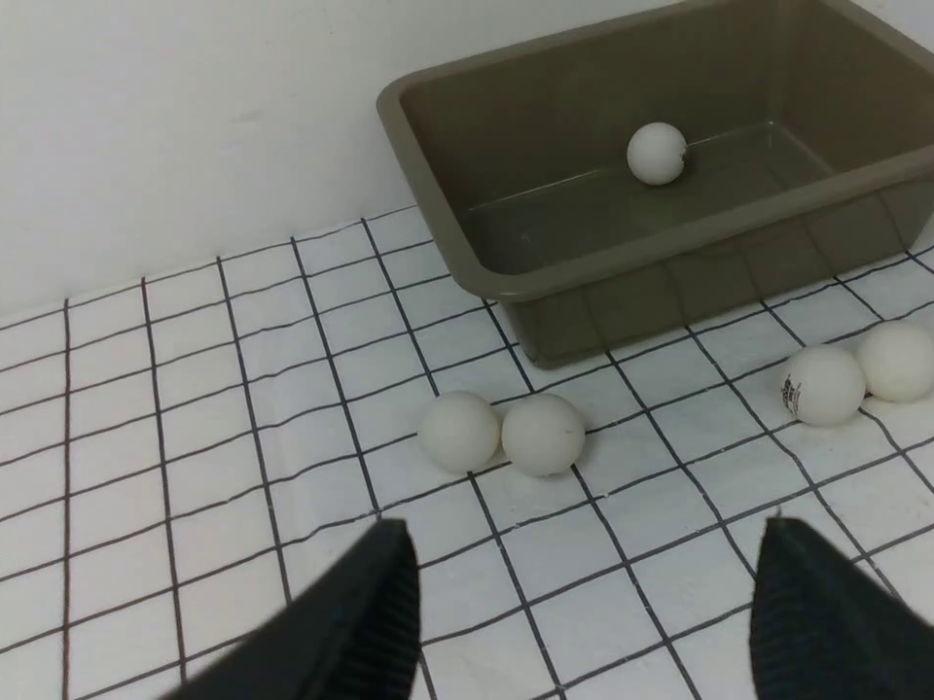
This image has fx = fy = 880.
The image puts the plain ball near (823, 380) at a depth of 42 centimetres.
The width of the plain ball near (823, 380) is 4 centimetres.
